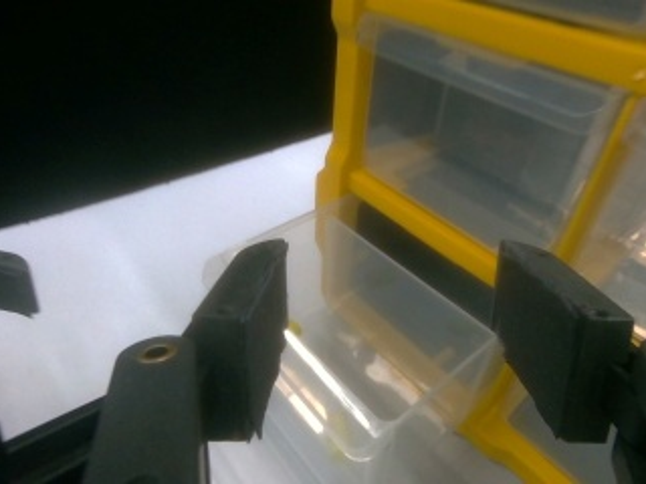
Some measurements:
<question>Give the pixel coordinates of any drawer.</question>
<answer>(x=368, y=380)</answer>
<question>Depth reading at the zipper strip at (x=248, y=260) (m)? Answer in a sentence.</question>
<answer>The camera can't see the zipper strip from here.</answer>
